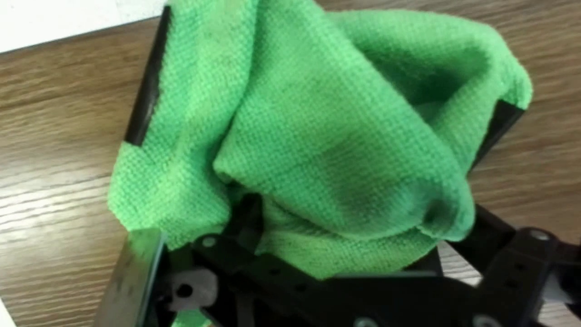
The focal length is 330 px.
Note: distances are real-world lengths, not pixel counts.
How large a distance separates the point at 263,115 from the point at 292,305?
0.243 feet

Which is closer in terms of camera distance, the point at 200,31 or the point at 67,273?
the point at 200,31

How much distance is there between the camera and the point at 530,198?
15.9 cm

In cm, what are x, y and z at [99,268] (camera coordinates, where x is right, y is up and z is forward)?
(-10.4, -5.7, 18.1)

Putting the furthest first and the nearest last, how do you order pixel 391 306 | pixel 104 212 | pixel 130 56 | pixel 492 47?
pixel 104 212 > pixel 130 56 > pixel 492 47 > pixel 391 306

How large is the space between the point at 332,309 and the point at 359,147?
59 mm

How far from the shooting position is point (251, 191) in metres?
0.14

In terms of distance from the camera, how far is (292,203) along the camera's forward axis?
13.1 centimetres

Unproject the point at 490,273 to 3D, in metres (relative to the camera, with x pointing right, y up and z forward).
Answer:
(0.053, -0.029, 0.089)

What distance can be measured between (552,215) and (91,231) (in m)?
0.23

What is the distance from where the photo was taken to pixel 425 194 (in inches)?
4.50

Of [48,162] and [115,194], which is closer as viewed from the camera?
[115,194]

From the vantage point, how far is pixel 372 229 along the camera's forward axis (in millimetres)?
123

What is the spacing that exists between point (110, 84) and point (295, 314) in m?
0.13

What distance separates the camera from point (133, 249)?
104 millimetres

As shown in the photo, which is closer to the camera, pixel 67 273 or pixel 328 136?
pixel 328 136

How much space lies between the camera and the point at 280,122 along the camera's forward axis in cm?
12.8

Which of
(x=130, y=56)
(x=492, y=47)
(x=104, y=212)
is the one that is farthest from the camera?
(x=104, y=212)

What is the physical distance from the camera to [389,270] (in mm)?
138

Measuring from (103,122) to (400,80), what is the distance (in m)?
0.14

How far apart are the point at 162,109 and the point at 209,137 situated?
21mm

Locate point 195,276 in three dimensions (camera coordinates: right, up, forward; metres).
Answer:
(-0.030, -0.035, 0.104)

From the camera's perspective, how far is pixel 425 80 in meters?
0.13
